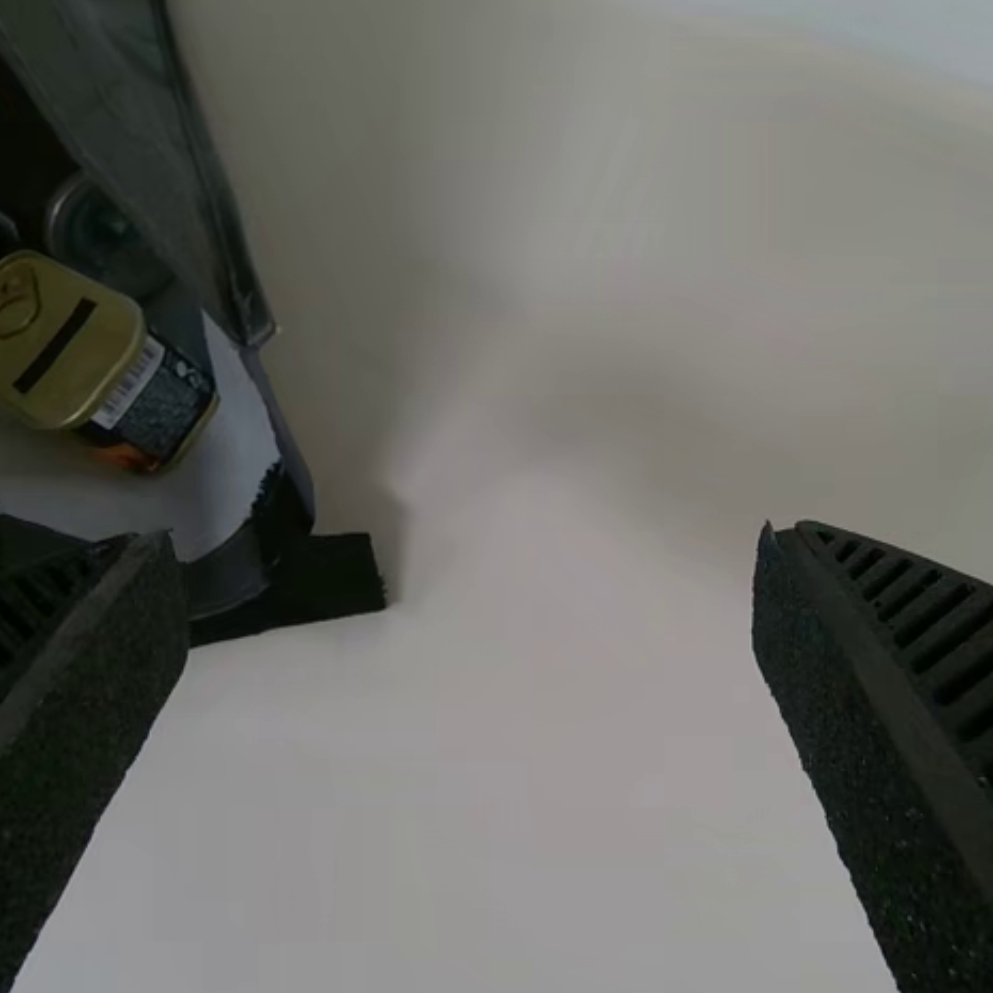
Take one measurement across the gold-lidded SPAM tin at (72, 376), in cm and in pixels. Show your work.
Physical size: about 5.6 cm
Endpoints: (35, 425), (132, 300)
Apparent size = sqrt((132 - 35)^2 + (425 - 300)^2) = 158 px
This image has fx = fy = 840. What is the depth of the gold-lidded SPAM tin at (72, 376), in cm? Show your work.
Distance from the camera = focal length * physical size / apparent size = 840 * 5.6 / 158 = 29.8 cm
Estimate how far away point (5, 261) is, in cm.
33.5
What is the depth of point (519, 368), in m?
0.298
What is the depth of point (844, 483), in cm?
24.8
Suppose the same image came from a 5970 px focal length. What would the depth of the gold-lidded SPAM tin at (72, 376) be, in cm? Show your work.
Distance from the camera = focal length * physical size / apparent size = 5970 * 5.6 / 158 = 211.6 cm
